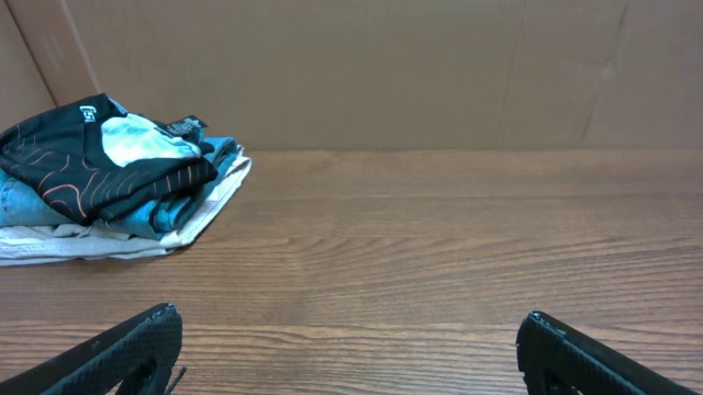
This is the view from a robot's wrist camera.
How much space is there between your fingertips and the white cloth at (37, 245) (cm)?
42.2cm.
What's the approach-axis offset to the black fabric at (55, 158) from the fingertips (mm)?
Around 262mm to go.
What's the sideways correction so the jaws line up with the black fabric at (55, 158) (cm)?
Probably 29.7cm to the left.
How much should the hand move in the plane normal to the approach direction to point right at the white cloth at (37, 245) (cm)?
It's 32.5cm to the left and 13.2cm down.
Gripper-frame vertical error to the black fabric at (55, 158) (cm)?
Shift 4.7cm down.
